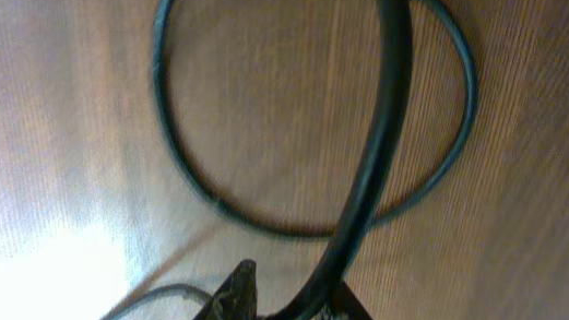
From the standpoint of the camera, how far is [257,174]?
0.615 feet

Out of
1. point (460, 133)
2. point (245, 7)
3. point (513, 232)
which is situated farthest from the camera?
point (513, 232)

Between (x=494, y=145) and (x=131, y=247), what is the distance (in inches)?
8.08

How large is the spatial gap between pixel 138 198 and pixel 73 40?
0.083 metres

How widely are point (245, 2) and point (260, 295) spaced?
0.535ft

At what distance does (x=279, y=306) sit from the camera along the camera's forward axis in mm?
219

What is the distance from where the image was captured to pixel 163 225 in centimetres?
19.9

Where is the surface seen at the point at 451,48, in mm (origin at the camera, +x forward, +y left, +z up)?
(164, -79, 53)

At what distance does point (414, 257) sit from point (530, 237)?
0.068 meters

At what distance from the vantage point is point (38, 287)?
0.215 meters

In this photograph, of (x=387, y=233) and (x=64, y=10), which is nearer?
(x=64, y=10)

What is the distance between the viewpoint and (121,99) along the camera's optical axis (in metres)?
0.173

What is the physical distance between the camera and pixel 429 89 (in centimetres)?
17.0

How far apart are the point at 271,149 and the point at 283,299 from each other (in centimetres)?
9.7

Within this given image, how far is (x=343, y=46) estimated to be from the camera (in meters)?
0.163

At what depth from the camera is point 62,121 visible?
0.177 meters

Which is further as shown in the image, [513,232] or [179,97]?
[513,232]

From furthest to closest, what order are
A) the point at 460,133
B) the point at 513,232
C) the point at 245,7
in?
the point at 513,232, the point at 460,133, the point at 245,7

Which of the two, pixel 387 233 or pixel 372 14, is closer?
pixel 372 14

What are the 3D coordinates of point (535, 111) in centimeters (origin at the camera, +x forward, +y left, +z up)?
(17.4, -12.7, 2.4)

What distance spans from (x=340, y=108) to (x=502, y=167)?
0.095 metres

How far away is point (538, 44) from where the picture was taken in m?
0.162

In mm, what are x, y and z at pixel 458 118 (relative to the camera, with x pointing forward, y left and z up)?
(176, -88, 21)
